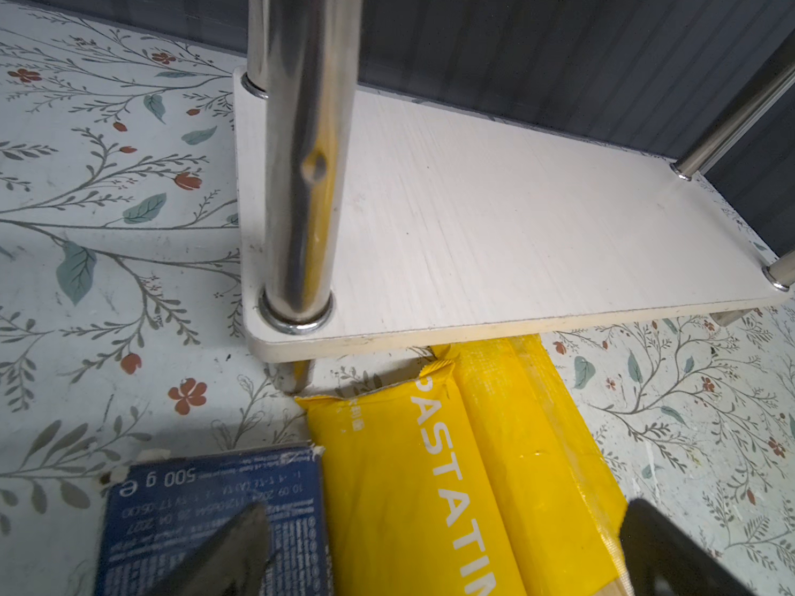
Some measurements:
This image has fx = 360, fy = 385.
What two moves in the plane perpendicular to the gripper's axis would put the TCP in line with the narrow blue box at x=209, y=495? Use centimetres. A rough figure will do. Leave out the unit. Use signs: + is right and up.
[-9, -3]
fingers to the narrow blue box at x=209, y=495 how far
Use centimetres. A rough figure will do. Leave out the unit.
10
